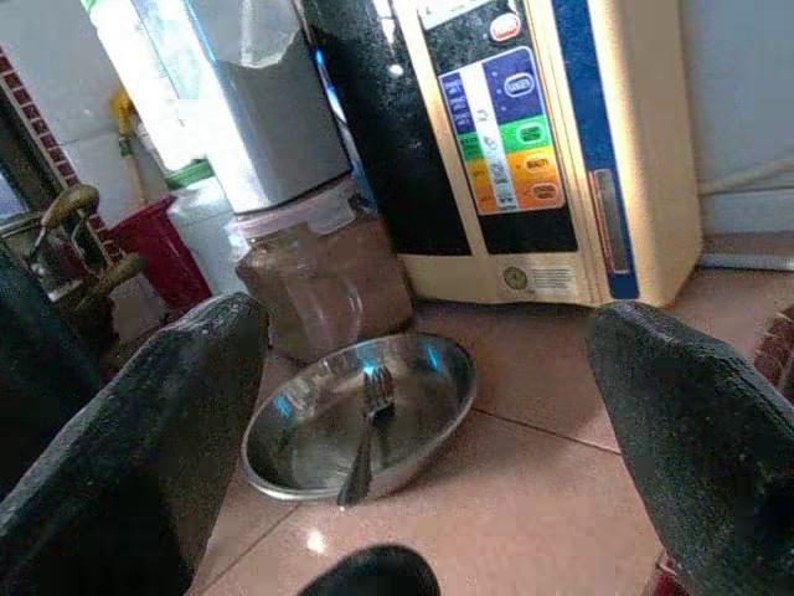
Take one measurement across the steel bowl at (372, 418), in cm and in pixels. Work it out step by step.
Physical span ≈ 14.9 cm
Endpoints: (244, 466), (475, 380)
Span in pixels = √((475 - 244)² + (466 - 380)²) = 246 px
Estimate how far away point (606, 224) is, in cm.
30.7
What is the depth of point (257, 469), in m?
0.302
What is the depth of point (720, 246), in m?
0.397
